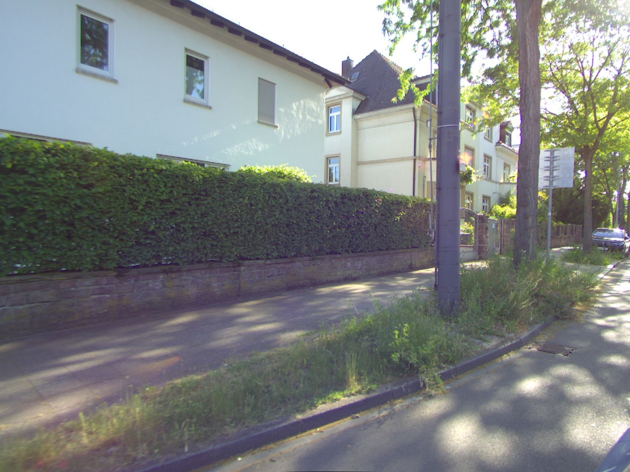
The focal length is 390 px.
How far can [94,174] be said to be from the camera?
5.05 meters

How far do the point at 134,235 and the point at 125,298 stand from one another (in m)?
0.83

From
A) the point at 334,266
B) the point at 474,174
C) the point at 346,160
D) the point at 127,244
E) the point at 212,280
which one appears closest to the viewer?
the point at 127,244

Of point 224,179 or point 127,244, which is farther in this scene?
point 224,179

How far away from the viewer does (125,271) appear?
5.42m

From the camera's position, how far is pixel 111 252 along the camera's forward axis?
207 inches

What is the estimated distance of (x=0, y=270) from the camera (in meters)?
4.51

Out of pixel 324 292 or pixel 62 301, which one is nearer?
pixel 62 301

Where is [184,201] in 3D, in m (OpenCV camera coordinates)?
(-2.08, -0.54, 6.31)

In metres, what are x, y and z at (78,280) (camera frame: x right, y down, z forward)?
(-2.95, 0.53, 5.02)

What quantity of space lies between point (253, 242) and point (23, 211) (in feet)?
10.9

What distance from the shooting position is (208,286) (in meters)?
6.36

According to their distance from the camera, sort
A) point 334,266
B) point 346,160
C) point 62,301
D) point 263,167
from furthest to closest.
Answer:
1. point 346,160
2. point 263,167
3. point 334,266
4. point 62,301

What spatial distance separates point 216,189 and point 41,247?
2470mm

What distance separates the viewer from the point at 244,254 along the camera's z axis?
6.93 meters

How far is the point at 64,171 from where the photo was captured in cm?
480

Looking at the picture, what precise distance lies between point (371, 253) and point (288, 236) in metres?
2.95

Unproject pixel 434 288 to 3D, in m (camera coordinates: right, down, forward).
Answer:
(1.95, 0.82, 6.29)

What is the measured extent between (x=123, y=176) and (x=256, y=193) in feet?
7.32

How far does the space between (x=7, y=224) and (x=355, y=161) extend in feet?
70.7

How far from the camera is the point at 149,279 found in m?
5.71

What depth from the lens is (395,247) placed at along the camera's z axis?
10662 millimetres

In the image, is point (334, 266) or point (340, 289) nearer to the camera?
point (340, 289)
